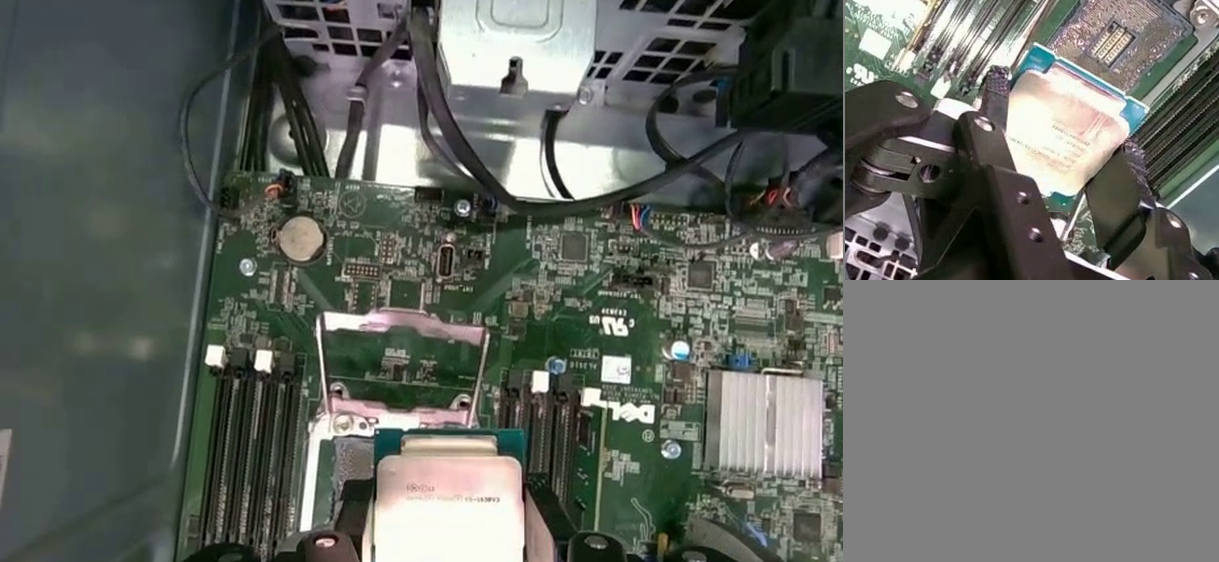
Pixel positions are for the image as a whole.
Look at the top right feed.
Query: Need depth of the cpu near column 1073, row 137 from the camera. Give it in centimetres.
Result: I'd say 14 centimetres.
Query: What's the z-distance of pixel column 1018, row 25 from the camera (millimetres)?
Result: Somewhere near 205 millimetres.
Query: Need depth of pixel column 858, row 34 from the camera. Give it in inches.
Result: Somewhere near 8 inches.
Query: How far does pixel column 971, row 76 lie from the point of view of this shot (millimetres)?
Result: Somewhere near 219 millimetres.
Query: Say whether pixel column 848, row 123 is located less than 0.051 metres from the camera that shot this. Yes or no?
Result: No.
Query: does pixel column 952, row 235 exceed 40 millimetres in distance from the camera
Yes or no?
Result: Yes.
